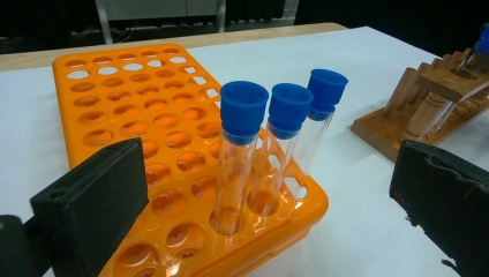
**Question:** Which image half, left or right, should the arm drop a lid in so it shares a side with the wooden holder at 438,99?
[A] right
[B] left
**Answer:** [A]

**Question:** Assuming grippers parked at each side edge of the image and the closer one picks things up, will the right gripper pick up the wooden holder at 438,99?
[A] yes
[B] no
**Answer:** [A]

